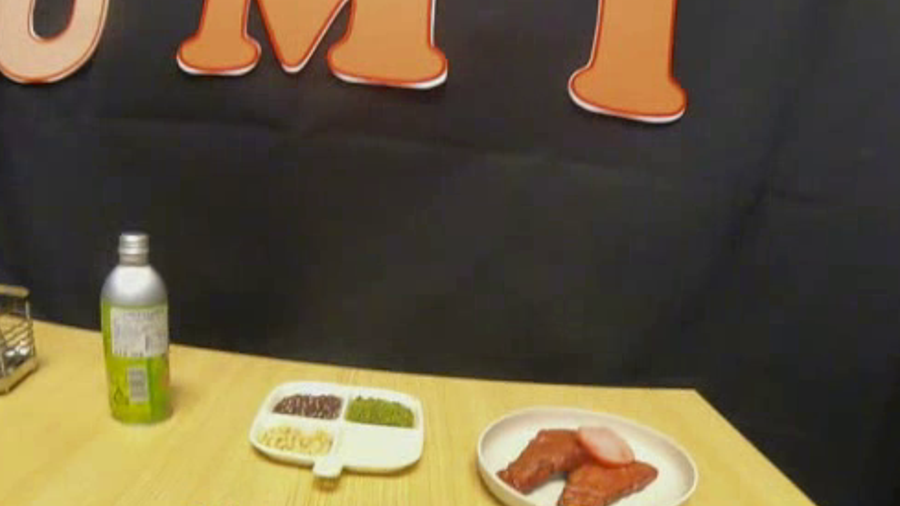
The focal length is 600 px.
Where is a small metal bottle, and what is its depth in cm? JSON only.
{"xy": [137, 289], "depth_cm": 48.6}
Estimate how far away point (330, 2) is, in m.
0.685
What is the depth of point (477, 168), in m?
0.732
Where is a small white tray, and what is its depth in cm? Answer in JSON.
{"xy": [374, 449], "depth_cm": 49.8}
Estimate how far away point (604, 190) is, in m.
0.722
